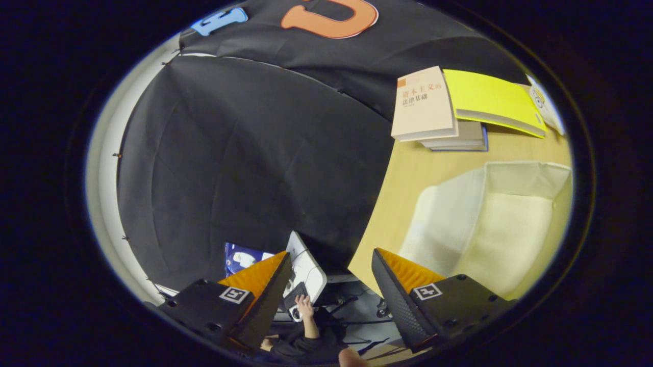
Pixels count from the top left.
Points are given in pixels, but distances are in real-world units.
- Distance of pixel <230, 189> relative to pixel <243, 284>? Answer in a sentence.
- Measured in 3D, the distance from pixel <243, 284> to pixel <230, 189> is 70.2 cm.
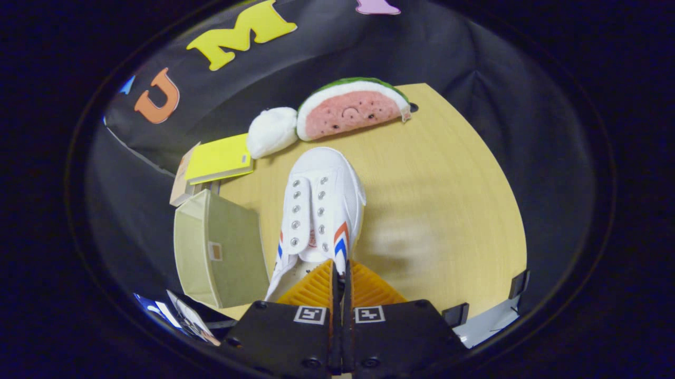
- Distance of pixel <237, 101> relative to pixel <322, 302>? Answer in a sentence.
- Measured in 3D, the distance from pixel <322, 302> to pixel <237, 101> is 41.2 cm.
